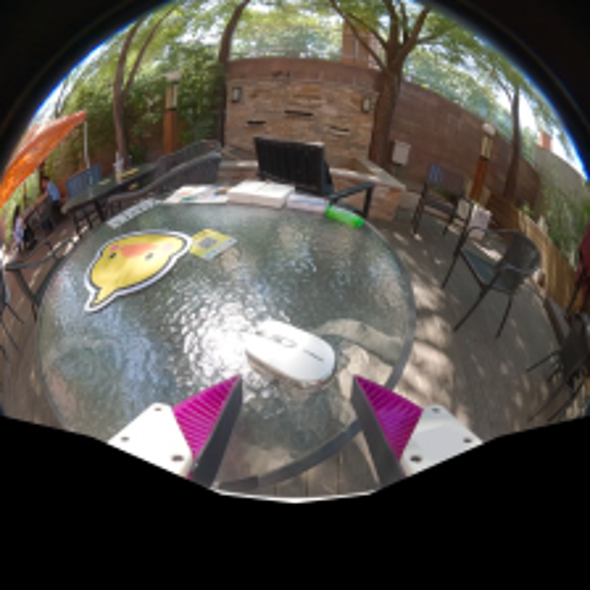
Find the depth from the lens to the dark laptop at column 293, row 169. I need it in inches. 39.4
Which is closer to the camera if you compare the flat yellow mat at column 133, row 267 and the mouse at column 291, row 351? mouse
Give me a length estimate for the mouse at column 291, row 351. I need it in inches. 3.9
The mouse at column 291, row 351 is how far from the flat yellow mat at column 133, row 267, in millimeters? 320
